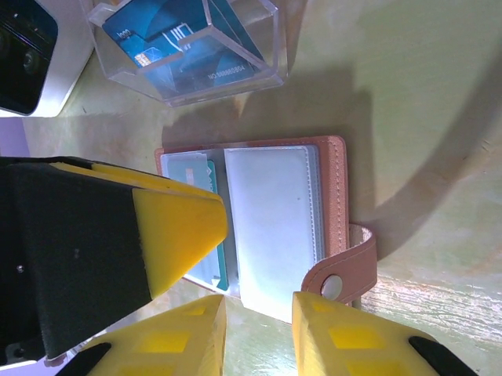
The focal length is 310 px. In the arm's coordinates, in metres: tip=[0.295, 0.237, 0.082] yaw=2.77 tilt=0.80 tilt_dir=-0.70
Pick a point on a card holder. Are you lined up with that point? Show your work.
Card holder: pixel (339, 270)
Going straight down, the gripper lands at: (356, 247)
Error right in the picture ≈ 0.008 m, after correcting for the viewing angle (in raw pixels, the point is left of the landing spot)
Error up in the picture ≈ 0.003 m
Picture right, in the arm's axes = (cos(yaw), sin(yaw)) = (cos(2.77), sin(2.77)) = (-0.932, 0.363)
Picture up, in the arm's axes = (-sin(yaw), cos(yaw)) = (-0.363, -0.932)
Move = error right × picture right + error up × picture up = 0.008 × (-0.932, 0.363) + 0.003 × (-0.363, -0.932) = (-0.009, 0.000) m
New position = tip + move = (0.295, 0.237) + (-0.009, 0.000) = (0.286, 0.237) m
Distance to move = √((-0.009)² + 0.000²) = 0.009 m
Lined up (within 0.02 m)? 0.009 < 0.02, so yes
